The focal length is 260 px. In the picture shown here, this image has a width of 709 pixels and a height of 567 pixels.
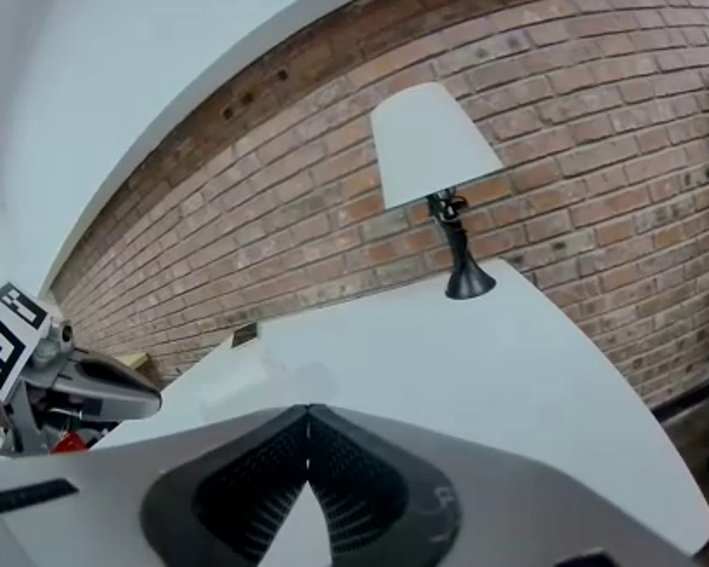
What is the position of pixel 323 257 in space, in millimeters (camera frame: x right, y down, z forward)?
(-82, -70, 695)

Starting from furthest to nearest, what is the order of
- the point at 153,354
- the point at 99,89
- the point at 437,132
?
the point at 153,354
the point at 99,89
the point at 437,132

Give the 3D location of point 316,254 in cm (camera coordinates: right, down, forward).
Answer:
(-10.1, -7.9, 69.6)

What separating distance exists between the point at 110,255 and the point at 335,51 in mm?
1288

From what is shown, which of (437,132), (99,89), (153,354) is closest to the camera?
(437,132)

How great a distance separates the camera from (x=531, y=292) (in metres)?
0.40

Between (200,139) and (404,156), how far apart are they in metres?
0.65

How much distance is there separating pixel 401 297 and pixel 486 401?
14.34 inches

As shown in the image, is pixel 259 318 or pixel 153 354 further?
pixel 153 354

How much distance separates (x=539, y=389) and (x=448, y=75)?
620 mm

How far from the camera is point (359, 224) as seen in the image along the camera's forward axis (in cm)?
64.6

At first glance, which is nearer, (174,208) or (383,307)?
(383,307)

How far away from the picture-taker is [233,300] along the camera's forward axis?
32.16 inches

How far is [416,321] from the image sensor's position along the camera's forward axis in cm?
46.0

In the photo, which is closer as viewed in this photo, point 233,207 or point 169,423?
point 169,423

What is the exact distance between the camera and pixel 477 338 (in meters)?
0.34

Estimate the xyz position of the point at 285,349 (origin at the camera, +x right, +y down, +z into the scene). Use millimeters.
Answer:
(-147, 143, 543)

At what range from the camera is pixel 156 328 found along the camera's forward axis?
0.99m

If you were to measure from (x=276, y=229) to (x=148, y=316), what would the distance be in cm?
83.7

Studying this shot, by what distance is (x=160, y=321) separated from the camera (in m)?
0.96

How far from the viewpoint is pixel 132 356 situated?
3.637 feet

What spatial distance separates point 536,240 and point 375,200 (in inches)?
15.30

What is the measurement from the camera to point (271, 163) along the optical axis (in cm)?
64.4
